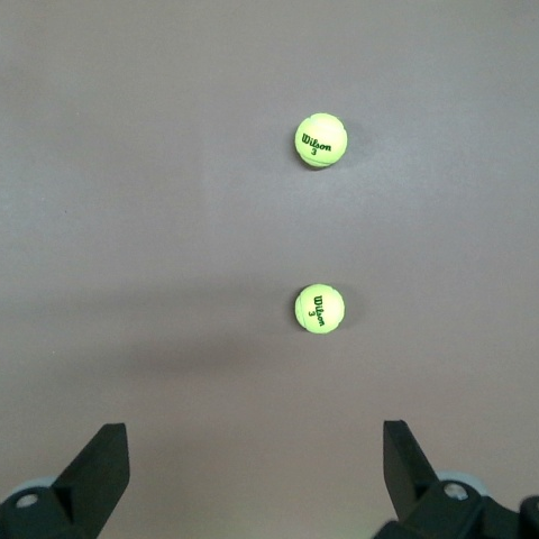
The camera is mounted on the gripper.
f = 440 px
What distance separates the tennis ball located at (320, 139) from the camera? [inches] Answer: Approximately 22.1 in.
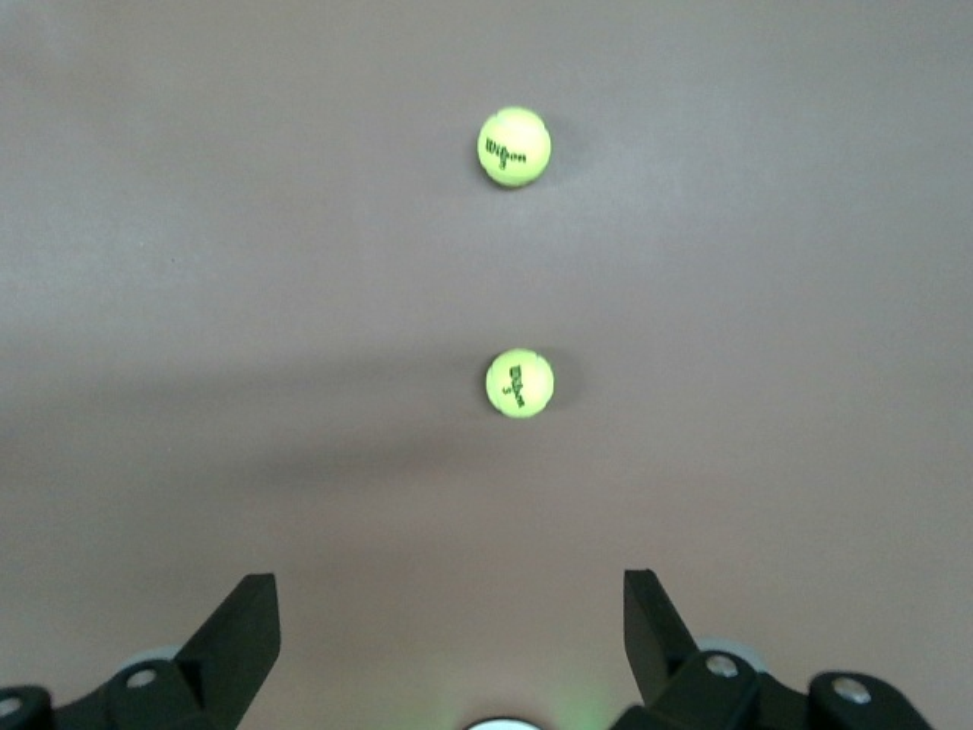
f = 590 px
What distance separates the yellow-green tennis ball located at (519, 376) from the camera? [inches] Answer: Approximately 22.8 in.
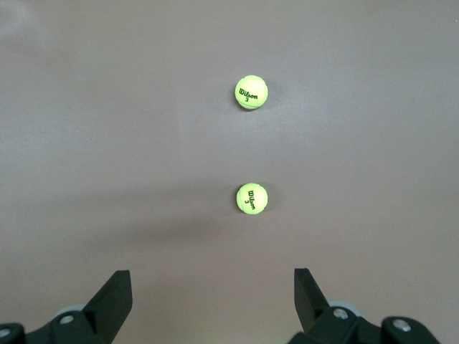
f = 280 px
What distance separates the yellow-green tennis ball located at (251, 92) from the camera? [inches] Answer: Approximately 22.4 in.
